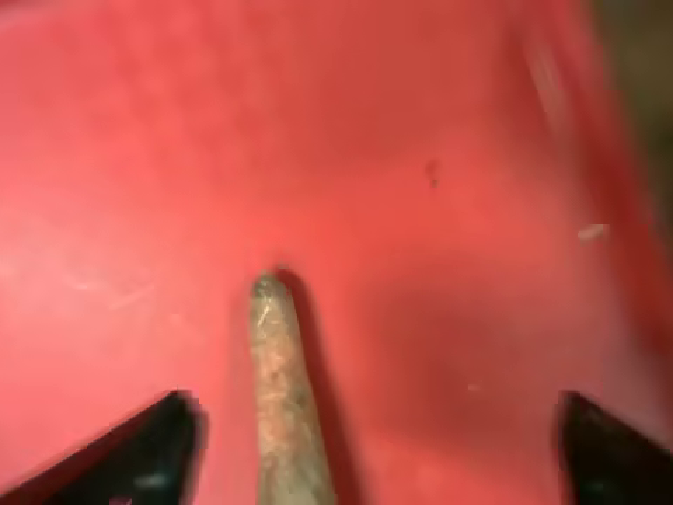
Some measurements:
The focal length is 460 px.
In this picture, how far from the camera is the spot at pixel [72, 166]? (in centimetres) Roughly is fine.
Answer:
19 cm, roughly.
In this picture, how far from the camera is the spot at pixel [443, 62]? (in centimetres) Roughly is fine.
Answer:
18 cm, roughly.
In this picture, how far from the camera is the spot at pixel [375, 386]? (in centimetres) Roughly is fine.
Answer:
19 cm, roughly.
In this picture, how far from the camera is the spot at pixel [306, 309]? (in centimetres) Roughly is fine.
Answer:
19 cm, roughly.
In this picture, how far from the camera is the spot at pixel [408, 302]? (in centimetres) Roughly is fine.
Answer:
19 cm, roughly.
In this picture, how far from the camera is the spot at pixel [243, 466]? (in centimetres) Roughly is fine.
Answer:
19 cm, roughly.
